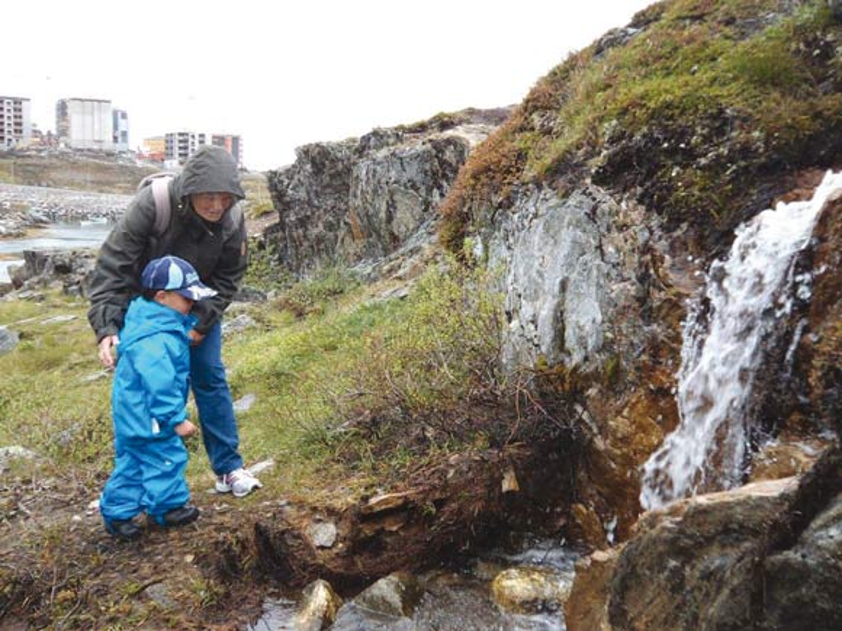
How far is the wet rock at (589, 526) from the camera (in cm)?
473.8
